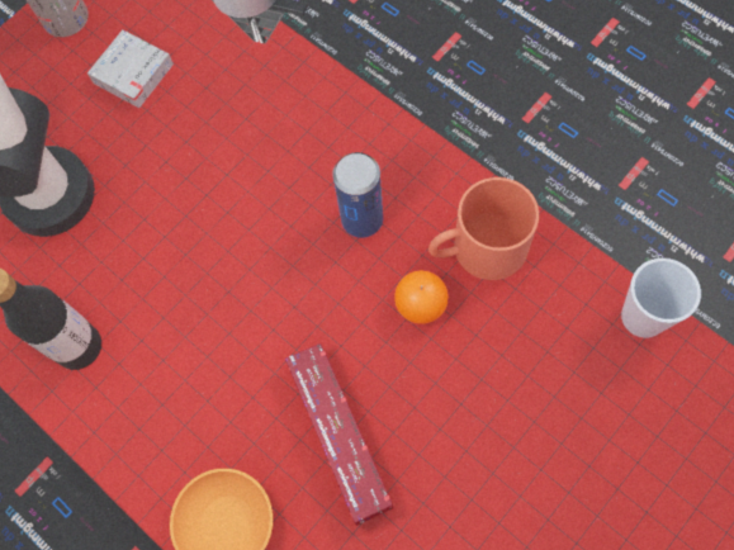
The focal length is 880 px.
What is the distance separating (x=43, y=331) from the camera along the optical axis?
3.024ft

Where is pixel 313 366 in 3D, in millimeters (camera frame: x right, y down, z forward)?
(-61, 105, 1001)

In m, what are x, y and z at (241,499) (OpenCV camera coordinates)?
(-0.141, 0.252, 0.987)

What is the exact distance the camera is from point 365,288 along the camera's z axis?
1071 mm

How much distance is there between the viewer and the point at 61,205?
3.577ft

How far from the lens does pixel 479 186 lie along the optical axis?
1013 millimetres

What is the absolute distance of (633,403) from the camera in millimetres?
1008

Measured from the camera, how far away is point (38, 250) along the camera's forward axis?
1109 mm

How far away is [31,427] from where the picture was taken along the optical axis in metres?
1.671

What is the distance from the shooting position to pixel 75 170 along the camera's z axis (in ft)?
3.631

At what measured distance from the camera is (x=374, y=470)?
0.958 meters
